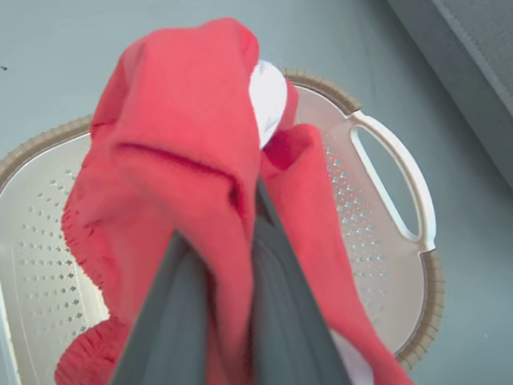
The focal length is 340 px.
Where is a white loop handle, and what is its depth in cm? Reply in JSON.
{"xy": [363, 120], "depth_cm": 26.1}
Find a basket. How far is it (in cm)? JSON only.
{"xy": [47, 297], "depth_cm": 26.6}
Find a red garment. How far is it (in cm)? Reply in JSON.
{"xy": [174, 164], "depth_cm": 7.6}
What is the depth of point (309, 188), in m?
0.096
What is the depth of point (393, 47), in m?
0.503
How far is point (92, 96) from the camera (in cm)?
41.5
